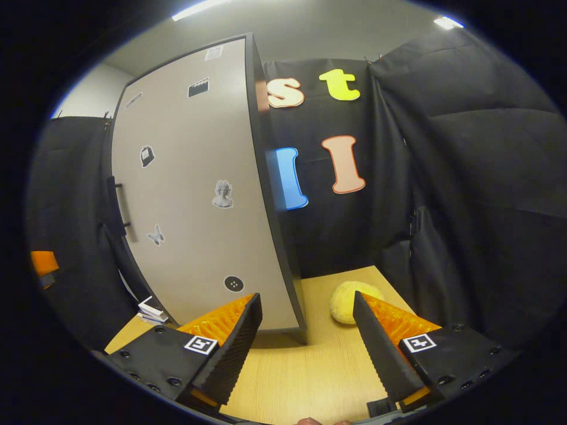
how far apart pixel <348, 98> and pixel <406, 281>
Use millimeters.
1111mm
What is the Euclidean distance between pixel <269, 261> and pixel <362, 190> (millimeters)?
693mm
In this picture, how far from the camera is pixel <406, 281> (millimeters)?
746mm
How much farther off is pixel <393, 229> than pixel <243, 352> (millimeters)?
723mm
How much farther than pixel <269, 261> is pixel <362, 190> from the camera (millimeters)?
516mm
